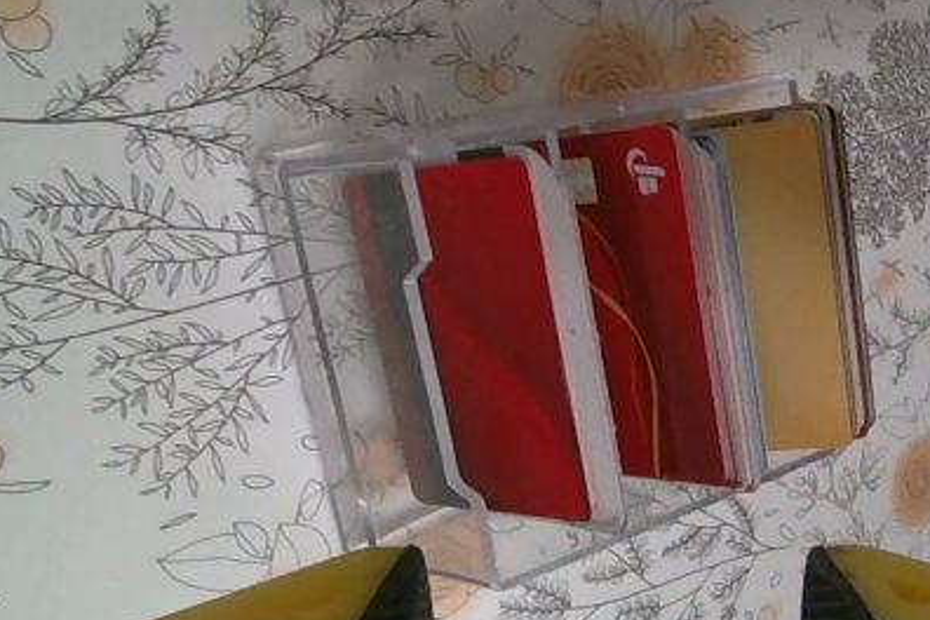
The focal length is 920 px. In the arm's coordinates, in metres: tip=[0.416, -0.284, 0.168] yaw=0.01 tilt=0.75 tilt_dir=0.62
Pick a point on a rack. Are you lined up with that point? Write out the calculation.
Rack: at (346, 440)
Spot straight below the gripper: (223, 380)
Error right in the image ≈ 0.030 m
Error up in the image ≈ -0.019 m
Image right, in the arm's axes = (cos(yaw), sin(yaw)) = (cos(0.01), sin(0.01)) = (1.000, 0.010)
Image up, in the arm's axes = (-sin(yaw), cos(yaw)) = (-0.010, 1.000)
Move = error right × image right + error up × image up = 0.030 × (1.000, 0.010) + (-0.019) × (-0.010, 1.000) = (0.030, -0.019) m
New position = tip + move = (0.416, -0.284) + (0.030, -0.019) = (0.446, -0.303) m
Length of the move = √(0.030² + (-0.019)²) = 0.036 m
Lined up (within 0.02 m)? 0.036 ≥ 0.02, so no
